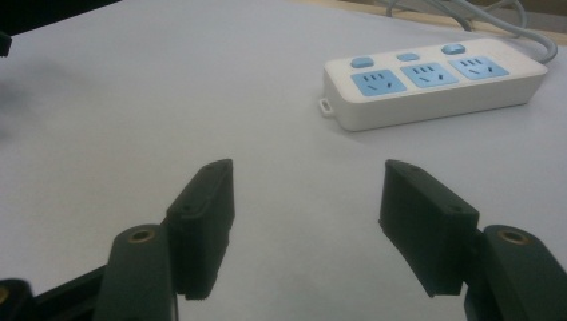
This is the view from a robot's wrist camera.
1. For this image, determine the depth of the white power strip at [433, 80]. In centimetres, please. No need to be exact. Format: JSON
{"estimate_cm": 22}
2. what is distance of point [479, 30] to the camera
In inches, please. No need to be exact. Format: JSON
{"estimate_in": 16}
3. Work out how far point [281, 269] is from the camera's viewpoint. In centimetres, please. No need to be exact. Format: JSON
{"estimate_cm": 16}
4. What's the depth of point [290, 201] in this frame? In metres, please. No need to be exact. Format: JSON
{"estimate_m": 0.19}
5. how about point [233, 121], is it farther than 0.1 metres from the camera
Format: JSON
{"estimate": true}
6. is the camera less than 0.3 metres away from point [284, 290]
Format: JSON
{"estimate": true}
